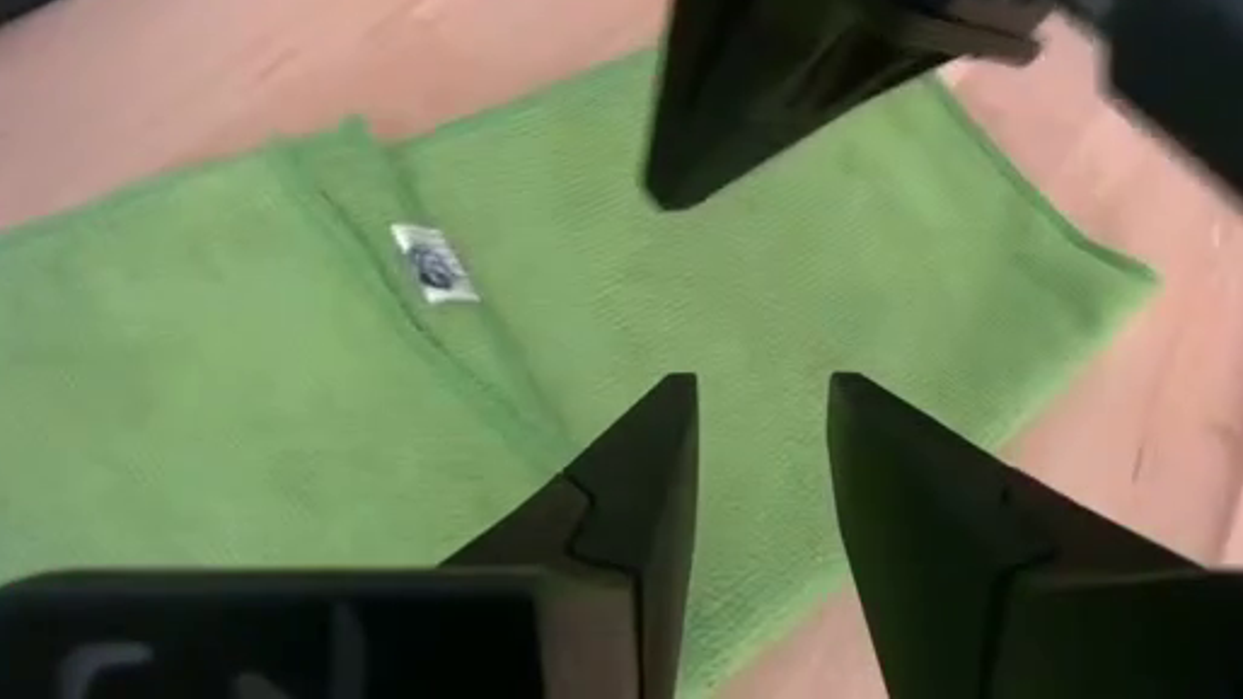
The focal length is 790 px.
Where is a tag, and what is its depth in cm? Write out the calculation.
Position in the image: (434, 262)
Edges: (414, 225), (454, 300)
Apparent size = sqrt((454 - 414)^2 + (300 - 225)^2) = 85 px
Physical size ≈ 2.2 cm
Distance from the camera = focal length * physical size / apparent size = 790 * 2.2 / 85 = 20.4 cm
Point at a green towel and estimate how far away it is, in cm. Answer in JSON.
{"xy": [214, 400], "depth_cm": 16.6}
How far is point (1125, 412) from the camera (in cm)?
22.9
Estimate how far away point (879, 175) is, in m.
0.243
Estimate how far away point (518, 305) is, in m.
0.193
